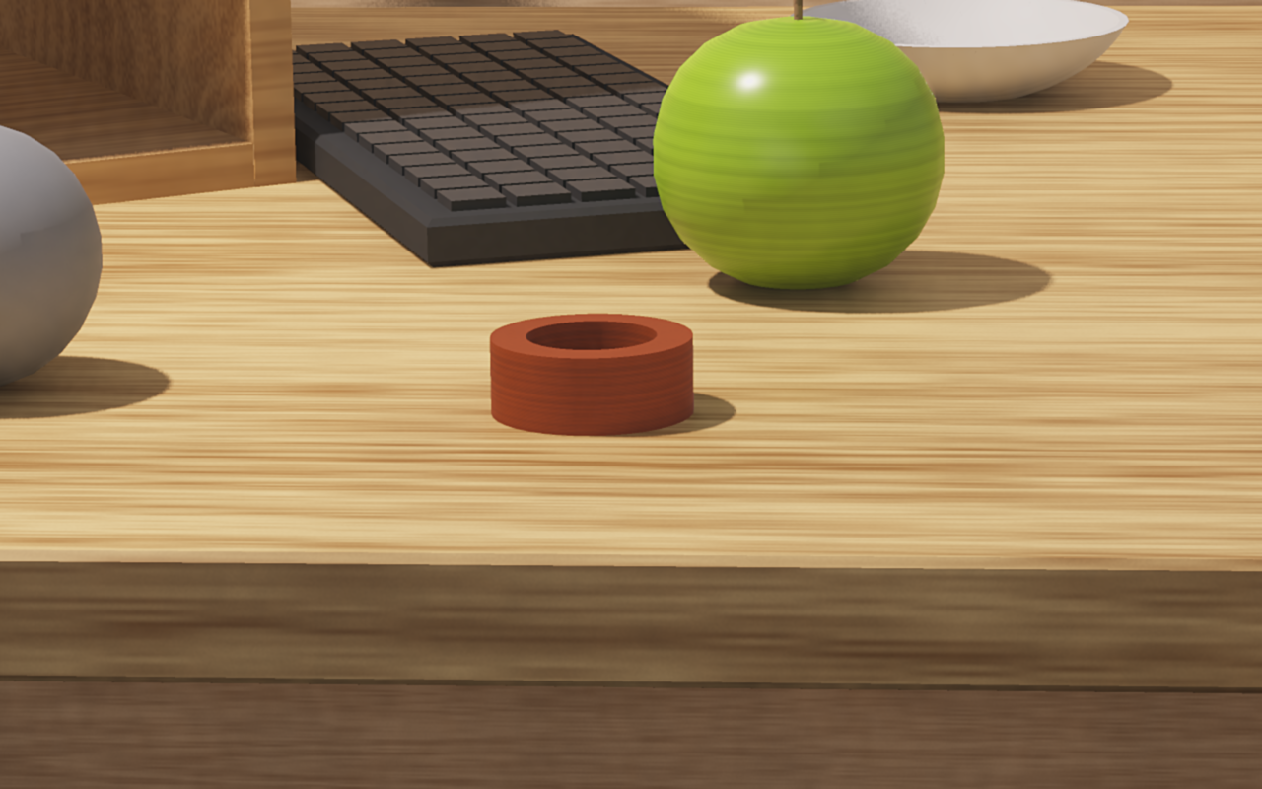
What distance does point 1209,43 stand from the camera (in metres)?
1.659

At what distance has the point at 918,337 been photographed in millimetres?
1210

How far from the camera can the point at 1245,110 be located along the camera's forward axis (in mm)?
1527

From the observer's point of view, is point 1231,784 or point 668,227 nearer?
point 668,227

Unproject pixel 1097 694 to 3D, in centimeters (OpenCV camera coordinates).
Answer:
(19.6, 12.6, 195.5)

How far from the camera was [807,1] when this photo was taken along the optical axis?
1.896 meters

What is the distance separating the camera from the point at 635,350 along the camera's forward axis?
1.116 metres

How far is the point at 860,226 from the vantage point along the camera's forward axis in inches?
48.70

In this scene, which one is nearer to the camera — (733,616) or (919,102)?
(733,616)

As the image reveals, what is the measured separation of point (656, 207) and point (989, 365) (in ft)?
0.551

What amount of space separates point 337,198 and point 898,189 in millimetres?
229

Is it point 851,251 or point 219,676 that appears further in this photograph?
point 851,251

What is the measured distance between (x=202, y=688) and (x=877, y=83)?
81.5 centimetres

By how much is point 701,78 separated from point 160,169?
228 millimetres

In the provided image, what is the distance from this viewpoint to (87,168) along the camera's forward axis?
1.394m

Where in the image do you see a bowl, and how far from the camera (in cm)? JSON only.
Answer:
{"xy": [987, 27], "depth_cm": 161.5}

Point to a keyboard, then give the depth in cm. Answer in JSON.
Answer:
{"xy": [487, 144], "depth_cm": 139.3}

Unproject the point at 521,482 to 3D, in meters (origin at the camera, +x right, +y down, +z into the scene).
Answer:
(-0.025, 0.020, 1.071)

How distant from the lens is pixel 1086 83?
1.582 m
